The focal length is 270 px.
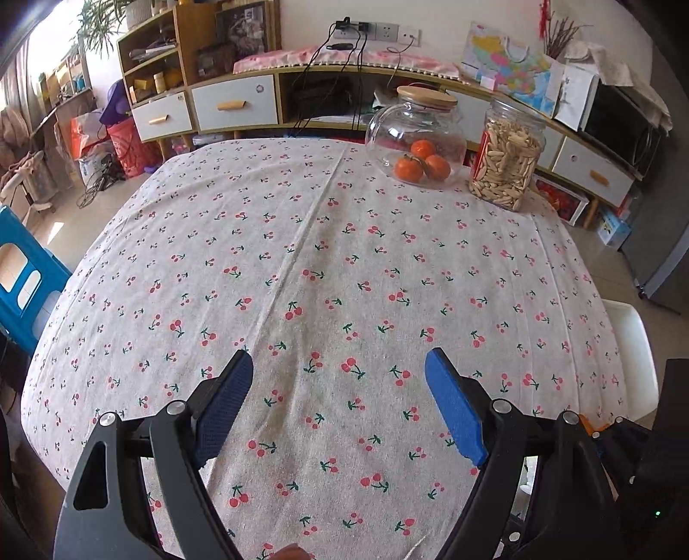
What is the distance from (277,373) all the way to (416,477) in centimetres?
12.6

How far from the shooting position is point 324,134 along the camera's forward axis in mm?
870

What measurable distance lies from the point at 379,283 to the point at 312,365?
0.317 feet

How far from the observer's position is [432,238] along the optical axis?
279 mm

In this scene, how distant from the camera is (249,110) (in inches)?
30.96

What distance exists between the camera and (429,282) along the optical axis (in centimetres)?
24.1

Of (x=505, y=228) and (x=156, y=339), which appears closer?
(x=156, y=339)

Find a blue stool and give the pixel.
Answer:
(26, 276)

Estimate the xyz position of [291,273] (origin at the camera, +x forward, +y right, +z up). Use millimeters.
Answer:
(240, -44, 11)

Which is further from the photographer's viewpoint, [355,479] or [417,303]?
[417,303]

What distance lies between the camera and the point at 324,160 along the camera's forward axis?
1.210ft

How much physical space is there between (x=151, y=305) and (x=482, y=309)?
0.324 m

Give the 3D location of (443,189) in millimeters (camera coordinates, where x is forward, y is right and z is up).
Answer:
(335, 146, 134)

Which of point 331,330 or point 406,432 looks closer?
point 406,432

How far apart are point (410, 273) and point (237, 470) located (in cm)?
22.3

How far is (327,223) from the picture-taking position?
284 millimetres

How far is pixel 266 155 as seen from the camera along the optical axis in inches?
15.27

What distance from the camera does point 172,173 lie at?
1.254 ft
